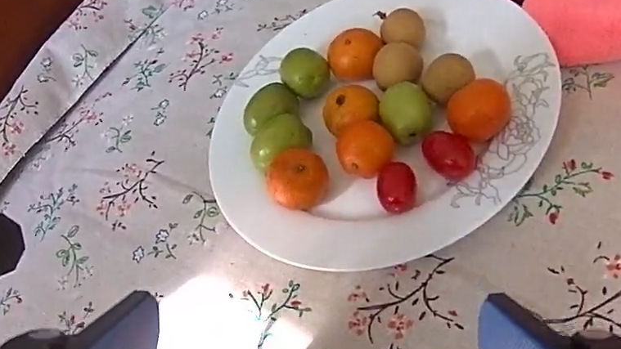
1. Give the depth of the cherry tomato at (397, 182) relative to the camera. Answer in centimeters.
Approx. 29.2 cm
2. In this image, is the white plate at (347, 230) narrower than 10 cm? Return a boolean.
False
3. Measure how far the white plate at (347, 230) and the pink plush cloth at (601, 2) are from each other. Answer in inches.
Approx. 7.2 in
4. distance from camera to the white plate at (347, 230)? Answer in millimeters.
Approx. 300 mm
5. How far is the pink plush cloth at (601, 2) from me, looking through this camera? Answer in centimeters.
Approx. 29.4 cm
